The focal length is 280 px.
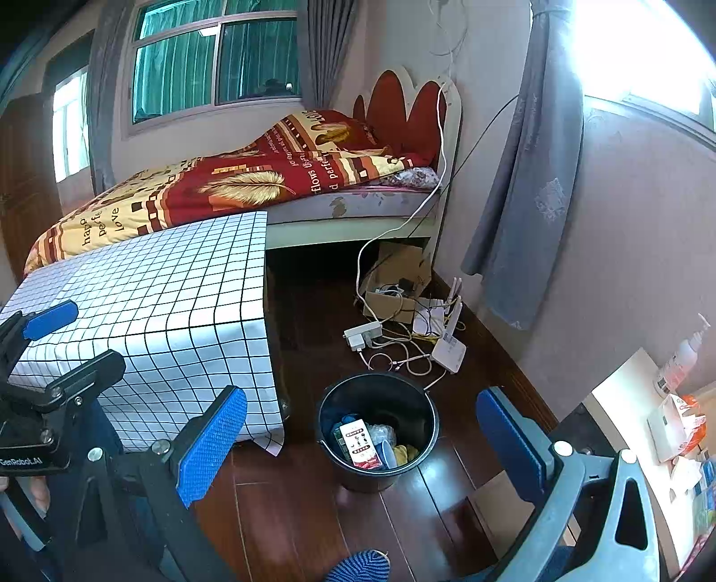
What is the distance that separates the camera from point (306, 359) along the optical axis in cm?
91.2

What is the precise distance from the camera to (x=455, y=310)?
96.9 cm

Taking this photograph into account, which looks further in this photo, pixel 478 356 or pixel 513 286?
pixel 478 356

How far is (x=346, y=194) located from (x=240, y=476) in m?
0.947

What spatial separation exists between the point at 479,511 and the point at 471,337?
0.674 m

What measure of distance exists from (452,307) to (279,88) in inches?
88.26

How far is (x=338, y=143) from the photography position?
1410mm

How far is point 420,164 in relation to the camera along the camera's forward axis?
0.968m

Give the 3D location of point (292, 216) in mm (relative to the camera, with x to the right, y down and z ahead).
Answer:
(-240, -320, 906)

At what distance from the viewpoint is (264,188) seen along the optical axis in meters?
0.811

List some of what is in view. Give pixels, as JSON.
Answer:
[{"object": "white side table", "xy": [636, 403]}]

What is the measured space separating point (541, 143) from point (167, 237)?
3.396 ft

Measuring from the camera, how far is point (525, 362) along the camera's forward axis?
79.3cm

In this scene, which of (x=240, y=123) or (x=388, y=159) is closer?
(x=388, y=159)

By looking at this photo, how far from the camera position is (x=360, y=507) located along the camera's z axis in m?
0.539

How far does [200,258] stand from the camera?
555 millimetres

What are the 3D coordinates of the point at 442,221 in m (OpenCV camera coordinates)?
(0.358, -0.383, 1.141)

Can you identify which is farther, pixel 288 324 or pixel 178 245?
pixel 288 324
